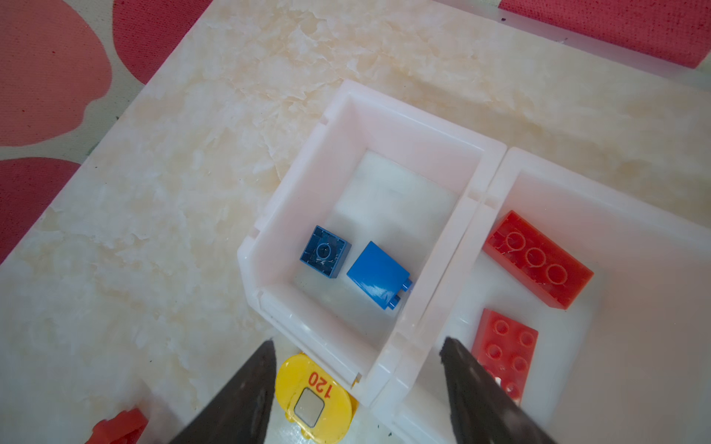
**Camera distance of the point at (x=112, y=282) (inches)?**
11 in.

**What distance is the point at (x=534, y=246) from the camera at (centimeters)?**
18 cm.

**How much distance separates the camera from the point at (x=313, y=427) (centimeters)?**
18 cm.

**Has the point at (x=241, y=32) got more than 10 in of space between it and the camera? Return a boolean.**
True

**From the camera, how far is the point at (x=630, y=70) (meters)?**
0.22 m.

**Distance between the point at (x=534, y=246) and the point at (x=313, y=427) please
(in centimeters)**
20 cm.

